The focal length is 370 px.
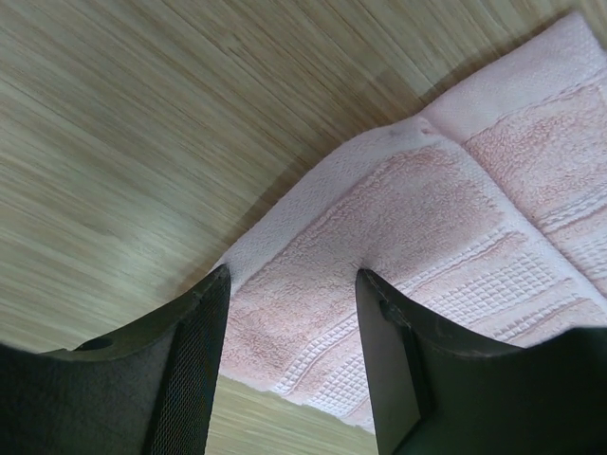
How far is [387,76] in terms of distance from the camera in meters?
0.11

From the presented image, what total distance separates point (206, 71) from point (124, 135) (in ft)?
0.12

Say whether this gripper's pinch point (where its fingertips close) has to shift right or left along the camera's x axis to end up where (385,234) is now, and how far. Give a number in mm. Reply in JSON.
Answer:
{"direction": "right", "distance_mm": 34}

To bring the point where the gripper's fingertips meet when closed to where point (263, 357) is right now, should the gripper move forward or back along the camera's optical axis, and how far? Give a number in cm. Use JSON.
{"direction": "forward", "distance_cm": 3.3}

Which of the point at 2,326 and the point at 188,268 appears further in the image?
the point at 2,326

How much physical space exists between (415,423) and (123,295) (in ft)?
0.47

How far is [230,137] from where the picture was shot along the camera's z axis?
11.9 cm

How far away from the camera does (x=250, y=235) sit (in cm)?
14.2

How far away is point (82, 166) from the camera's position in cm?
12.6

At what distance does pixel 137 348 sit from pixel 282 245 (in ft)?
0.26

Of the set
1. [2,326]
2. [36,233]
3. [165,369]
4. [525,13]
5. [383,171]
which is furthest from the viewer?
[2,326]

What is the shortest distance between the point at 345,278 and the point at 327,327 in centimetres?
3.1

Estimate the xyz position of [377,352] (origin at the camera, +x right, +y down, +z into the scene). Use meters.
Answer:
(0.022, 0.037, 0.111)

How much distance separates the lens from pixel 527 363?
0.144 feet

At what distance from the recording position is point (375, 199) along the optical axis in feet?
0.43

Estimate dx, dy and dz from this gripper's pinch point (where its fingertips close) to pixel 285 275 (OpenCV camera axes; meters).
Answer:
(-0.005, 0.000, 0.003)

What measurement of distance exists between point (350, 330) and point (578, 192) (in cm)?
10.5

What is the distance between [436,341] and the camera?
2.99 inches

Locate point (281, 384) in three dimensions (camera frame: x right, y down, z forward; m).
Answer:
(-0.012, 0.081, 0.193)

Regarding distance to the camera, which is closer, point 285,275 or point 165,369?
point 165,369

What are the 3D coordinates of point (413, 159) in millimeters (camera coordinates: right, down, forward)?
(36, -23, 123)

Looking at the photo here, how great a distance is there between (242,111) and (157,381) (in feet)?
0.26

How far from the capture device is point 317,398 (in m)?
0.20

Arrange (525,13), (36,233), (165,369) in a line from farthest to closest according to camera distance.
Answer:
(36,233), (525,13), (165,369)

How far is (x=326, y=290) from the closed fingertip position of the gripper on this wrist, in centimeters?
1.7

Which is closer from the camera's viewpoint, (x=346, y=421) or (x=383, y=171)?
(x=383, y=171)

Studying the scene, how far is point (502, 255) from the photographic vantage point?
14.7 cm
